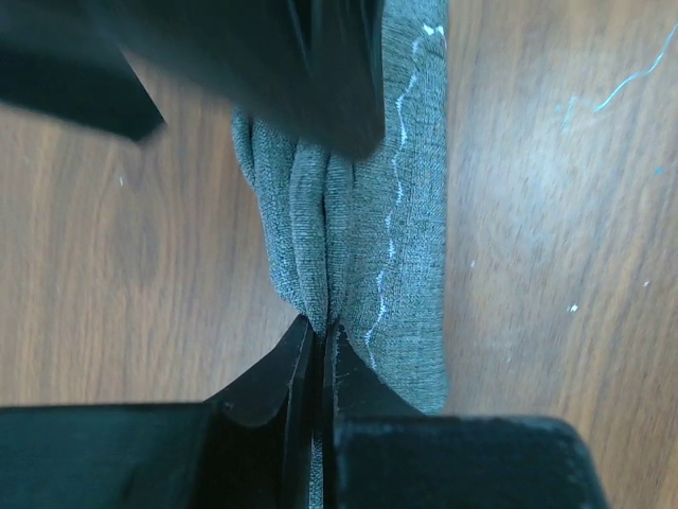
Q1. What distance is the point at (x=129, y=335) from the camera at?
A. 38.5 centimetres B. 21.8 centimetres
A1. B

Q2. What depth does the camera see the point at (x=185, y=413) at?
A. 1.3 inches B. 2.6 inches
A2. A

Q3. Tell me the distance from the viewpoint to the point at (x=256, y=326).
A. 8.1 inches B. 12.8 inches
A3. A

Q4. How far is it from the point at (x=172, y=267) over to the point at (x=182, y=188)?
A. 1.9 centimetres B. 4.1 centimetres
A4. B

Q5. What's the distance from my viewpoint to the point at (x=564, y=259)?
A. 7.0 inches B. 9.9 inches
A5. A

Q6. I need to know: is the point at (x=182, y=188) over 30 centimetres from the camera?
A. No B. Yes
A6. A

